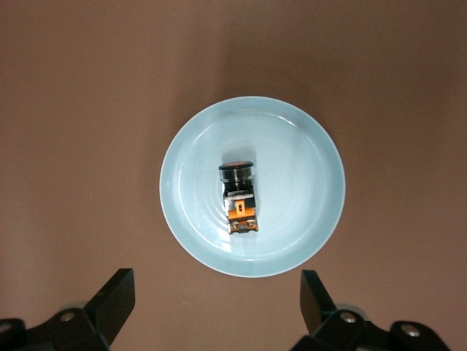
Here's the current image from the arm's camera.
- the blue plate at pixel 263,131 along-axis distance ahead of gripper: 129 millimetres
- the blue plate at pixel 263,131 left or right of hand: Right
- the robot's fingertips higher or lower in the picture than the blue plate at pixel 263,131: Lower
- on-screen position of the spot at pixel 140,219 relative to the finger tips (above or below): Above
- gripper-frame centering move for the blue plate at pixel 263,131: Right 38 millimetres / up 99 millimetres
